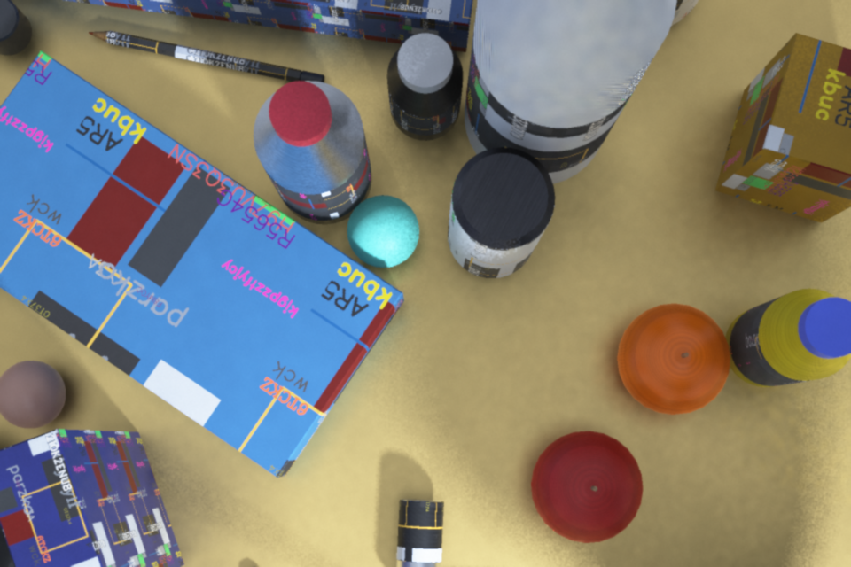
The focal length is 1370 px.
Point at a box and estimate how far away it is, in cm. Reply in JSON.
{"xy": [177, 268], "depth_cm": 78.3}
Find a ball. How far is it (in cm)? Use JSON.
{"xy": [31, 394], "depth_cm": 78.3}
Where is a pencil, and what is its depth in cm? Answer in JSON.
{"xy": [207, 57], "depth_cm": 83.8}
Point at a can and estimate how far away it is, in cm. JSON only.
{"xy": [499, 211], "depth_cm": 69.9}
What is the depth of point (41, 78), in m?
0.795
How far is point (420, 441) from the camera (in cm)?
81.9
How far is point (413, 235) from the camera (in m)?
0.800
